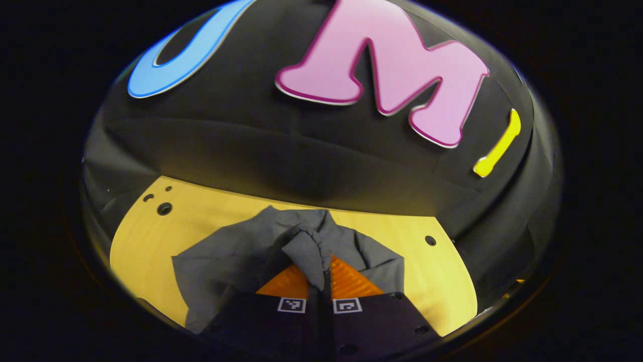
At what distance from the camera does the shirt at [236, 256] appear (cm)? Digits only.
27
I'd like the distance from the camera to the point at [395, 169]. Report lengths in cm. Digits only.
31
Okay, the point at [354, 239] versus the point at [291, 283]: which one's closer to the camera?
point at [291, 283]
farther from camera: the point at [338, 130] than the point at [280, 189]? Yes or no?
No.
